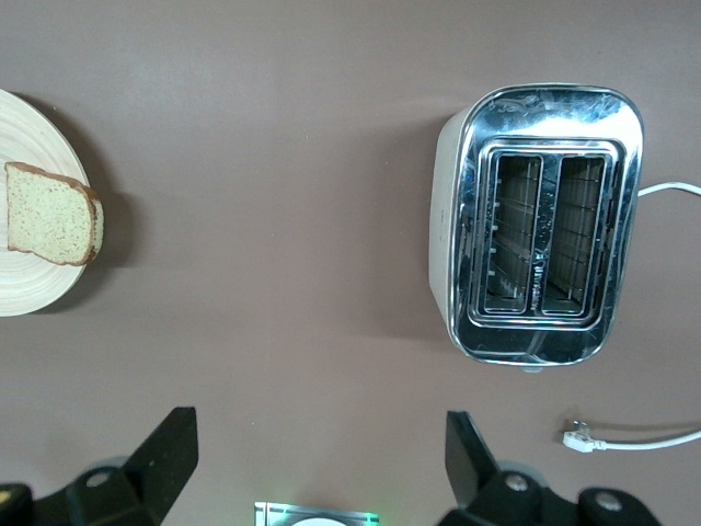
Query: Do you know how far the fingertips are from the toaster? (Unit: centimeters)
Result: 28.4 centimetres
